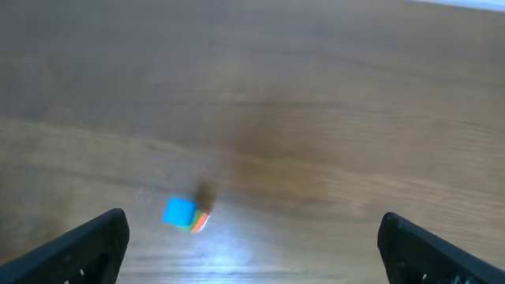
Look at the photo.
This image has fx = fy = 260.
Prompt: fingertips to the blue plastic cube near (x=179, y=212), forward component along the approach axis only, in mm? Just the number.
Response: 154

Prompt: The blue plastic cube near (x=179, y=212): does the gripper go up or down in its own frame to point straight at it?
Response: down

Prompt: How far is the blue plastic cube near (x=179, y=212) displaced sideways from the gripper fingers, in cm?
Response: left by 8.8

